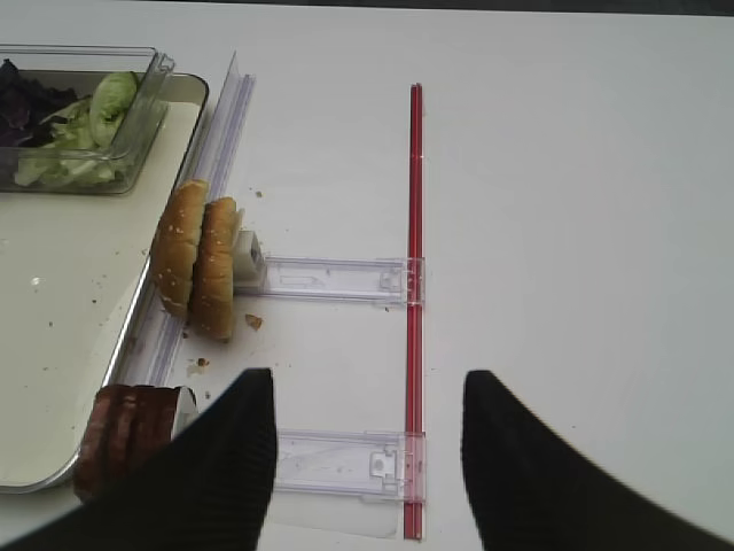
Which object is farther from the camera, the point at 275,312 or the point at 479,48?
the point at 479,48

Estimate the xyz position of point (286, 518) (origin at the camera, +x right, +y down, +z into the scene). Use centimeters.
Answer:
(-1.0, 3.1, 6.7)

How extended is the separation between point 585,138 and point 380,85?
0.642 ft

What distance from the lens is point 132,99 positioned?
0.468 metres

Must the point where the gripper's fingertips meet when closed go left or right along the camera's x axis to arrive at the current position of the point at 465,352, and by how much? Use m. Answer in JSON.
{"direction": "right", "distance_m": 0.063}

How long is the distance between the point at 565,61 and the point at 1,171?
0.516 m

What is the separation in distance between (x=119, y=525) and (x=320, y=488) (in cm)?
2.4

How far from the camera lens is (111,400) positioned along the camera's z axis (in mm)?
285

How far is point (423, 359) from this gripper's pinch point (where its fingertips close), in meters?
0.254

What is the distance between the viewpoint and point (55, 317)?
15.21 inches

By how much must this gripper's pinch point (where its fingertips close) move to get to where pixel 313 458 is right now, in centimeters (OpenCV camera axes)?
(-0.8, -0.4, -3.8)

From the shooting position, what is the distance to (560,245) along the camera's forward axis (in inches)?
16.73

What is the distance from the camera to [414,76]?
0.550 meters

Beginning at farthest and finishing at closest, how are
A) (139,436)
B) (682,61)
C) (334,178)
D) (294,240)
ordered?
(682,61)
(334,178)
(294,240)
(139,436)

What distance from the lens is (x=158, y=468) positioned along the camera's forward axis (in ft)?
0.262

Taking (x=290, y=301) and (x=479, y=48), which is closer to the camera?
(x=290, y=301)

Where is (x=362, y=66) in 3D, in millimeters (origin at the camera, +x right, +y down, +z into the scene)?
(-7, -192, 561)

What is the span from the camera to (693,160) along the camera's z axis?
0.479m

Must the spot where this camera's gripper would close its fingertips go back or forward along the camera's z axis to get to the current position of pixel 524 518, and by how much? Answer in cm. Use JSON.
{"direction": "back", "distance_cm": 4.5}

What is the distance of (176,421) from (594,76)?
487mm

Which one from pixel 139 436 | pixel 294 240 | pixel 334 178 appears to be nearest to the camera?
pixel 139 436

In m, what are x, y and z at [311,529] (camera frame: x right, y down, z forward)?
(-0.007, 0.031, 0.064)

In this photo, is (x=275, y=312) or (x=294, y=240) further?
(x=294, y=240)

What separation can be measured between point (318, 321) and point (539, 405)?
15.3 centimetres

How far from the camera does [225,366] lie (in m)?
0.366

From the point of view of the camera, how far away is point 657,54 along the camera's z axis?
1.869 feet

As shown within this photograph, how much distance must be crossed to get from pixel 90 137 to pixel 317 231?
0.204 meters
